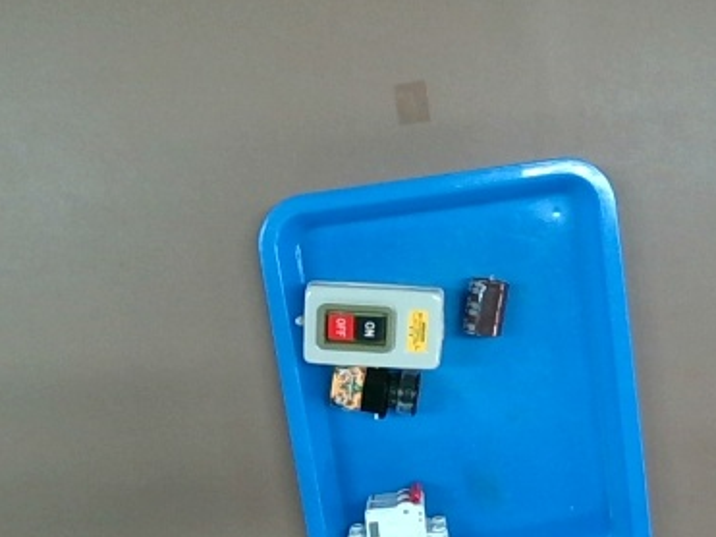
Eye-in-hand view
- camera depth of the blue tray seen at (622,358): 53.7 centimeters
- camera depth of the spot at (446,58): 56.7 centimeters
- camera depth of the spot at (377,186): 55.3 centimeters
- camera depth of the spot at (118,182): 58.9 centimeters
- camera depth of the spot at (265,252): 55.6 centimeters
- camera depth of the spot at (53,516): 60.6 centimeters
